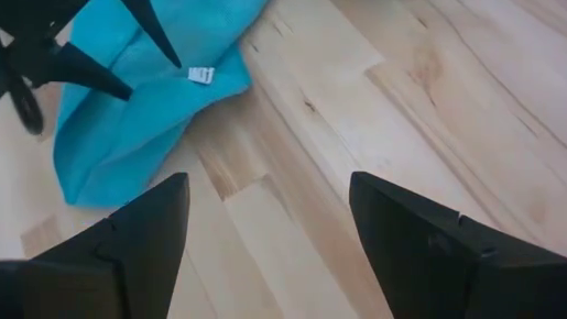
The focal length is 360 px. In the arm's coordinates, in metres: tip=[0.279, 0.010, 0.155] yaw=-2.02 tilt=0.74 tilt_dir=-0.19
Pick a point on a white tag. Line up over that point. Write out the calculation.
White tag: at (202, 76)
Where the gripper would land: (303, 225)
Offset right in the picture ≈ -0.074 m
Offset up in the picture ≈ 0.117 m
Picture right, in the arm's axes = (cos(yaw), sin(yaw)) = (cos(-2.02), sin(-2.02)) = (-0.434, -0.901)
Picture up, in the arm's axes = (-sin(yaw), cos(yaw)) = (0.901, -0.434)
Move = offset right × picture right + offset up × picture up = -0.074 × (-0.434, -0.901) + 0.117 × (0.901, -0.434) = (0.138, 0.016) m
Target = tip + move = (0.279, 0.010) + (0.138, 0.016) = (0.417, 0.026) m
Distance to move = √(0.138² + 0.016²) = 0.139 m
Lined up already (within 0.02 m)? 0.139 ≥ 0.02, so no
